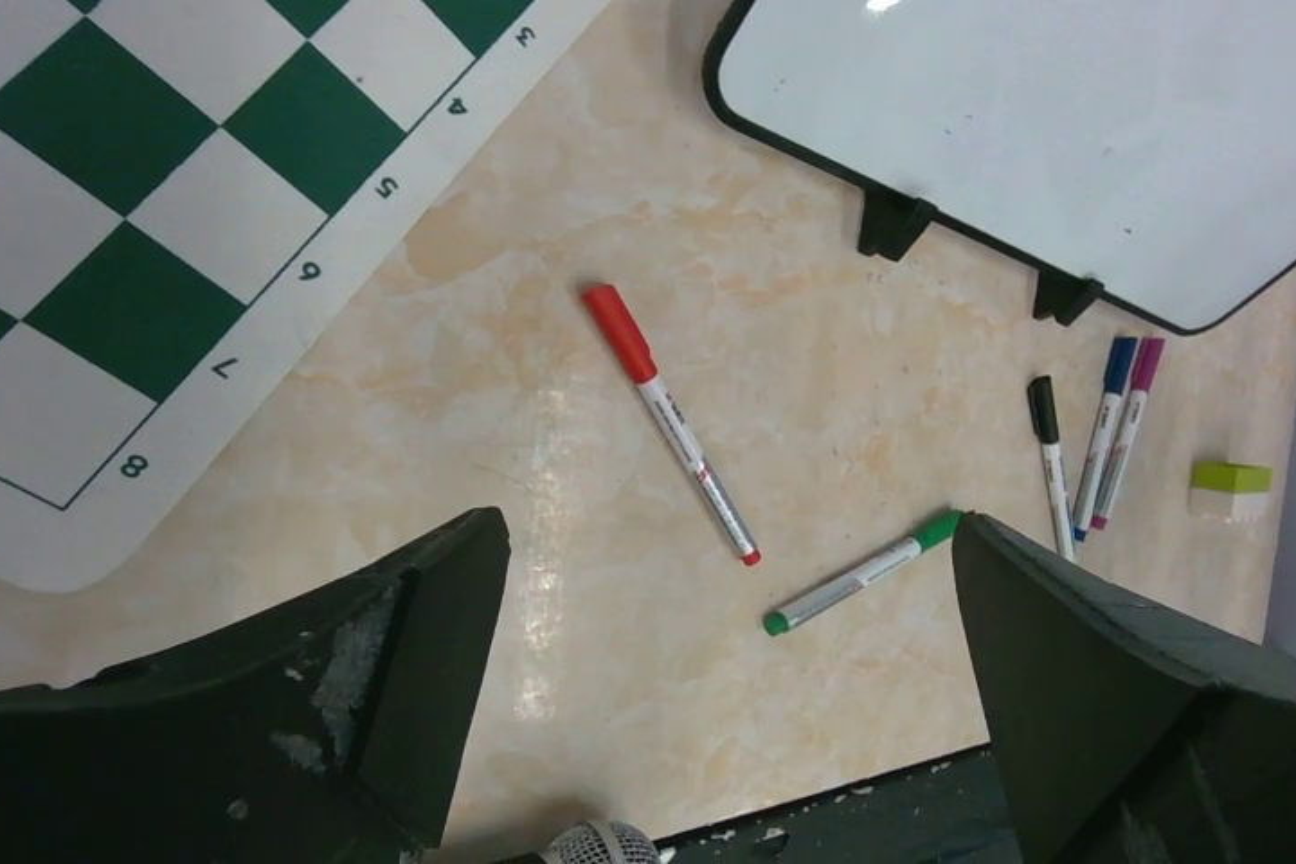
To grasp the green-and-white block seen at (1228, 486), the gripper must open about 4.5 centimetres.
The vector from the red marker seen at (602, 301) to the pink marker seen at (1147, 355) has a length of 41.7 centimetres.
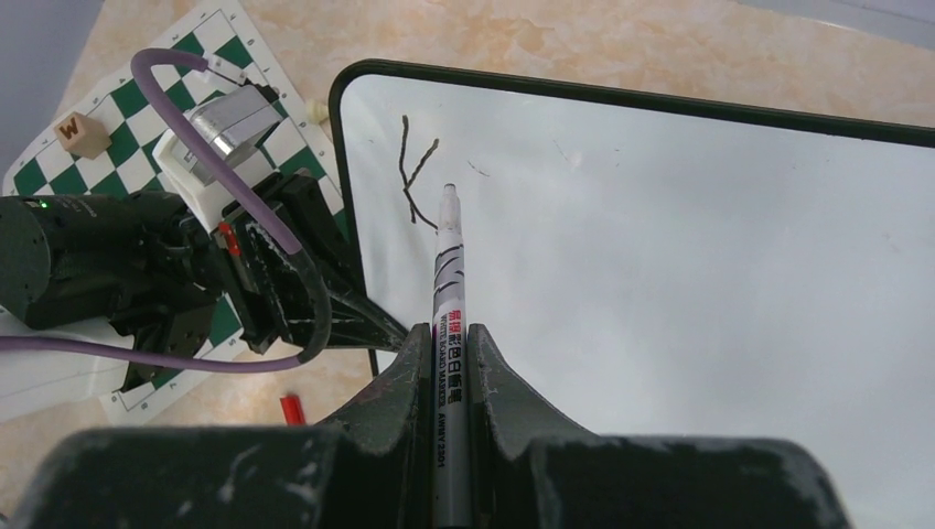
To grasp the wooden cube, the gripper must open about 4.2 centimetres.
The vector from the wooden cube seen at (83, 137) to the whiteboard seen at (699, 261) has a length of 56.4 centimetres.
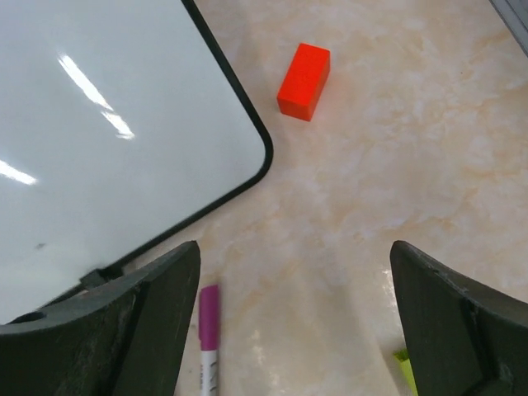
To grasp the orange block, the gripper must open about 2.9 centimetres.
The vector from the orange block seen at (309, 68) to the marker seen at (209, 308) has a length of 18.6 centimetres.
